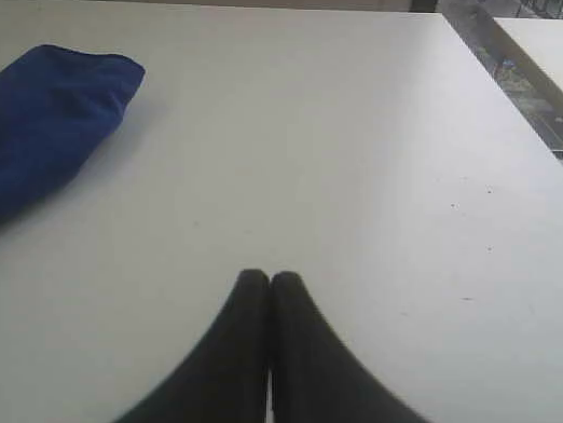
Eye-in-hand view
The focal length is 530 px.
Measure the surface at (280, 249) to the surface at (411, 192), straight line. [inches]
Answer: Around 4.6 in.
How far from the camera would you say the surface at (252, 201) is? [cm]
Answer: Around 37.2 cm.
